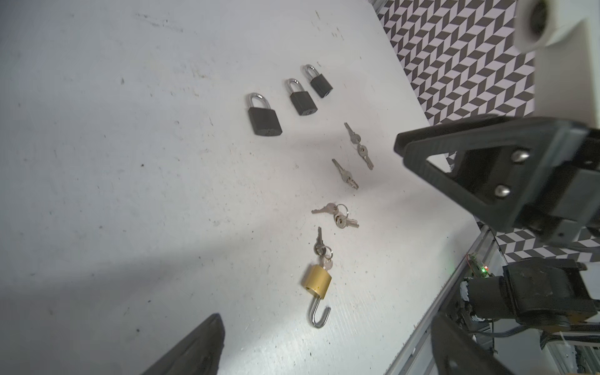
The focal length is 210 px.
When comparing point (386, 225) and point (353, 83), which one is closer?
point (386, 225)

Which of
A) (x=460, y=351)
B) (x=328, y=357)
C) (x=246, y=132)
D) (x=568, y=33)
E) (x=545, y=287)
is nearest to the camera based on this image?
(x=460, y=351)

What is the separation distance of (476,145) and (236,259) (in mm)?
193

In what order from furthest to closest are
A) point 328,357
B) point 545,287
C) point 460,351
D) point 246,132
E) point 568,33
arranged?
point 545,287 → point 246,132 → point 328,357 → point 568,33 → point 460,351

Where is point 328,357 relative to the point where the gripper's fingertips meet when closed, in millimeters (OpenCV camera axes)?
(4, 86, 109)

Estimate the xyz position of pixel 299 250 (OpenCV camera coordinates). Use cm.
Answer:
(-2.6, 4.5, 22.4)

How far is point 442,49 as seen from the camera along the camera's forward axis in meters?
0.597

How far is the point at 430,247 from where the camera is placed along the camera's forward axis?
0.382m

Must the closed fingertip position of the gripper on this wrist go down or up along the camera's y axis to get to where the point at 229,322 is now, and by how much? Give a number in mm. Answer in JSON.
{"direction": "down", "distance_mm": 36}

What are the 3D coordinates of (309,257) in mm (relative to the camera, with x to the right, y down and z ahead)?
(-16, 53, 230)

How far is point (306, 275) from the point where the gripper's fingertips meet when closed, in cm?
12.7

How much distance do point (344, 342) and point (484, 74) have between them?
2.238ft

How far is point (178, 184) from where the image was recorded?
17.8 cm

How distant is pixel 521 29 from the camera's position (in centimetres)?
13.6

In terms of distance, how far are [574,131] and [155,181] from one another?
26.8 centimetres

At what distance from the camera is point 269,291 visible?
192 millimetres

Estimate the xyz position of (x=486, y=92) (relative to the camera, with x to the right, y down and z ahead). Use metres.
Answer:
(0.421, -0.281, 0.548)

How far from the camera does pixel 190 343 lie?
7.4 centimetres

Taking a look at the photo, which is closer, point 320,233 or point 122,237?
point 122,237

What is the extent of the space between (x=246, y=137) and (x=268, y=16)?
232mm

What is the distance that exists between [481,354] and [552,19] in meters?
0.168

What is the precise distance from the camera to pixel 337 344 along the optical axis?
8.38 inches

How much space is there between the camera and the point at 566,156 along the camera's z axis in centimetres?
10.8

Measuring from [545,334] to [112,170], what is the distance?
0.883 m

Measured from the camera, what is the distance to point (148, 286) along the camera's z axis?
0.145m

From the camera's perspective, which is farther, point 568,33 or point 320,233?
point 320,233

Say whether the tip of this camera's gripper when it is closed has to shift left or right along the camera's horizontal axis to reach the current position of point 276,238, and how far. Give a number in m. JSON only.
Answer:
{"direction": "left", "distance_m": 0.047}
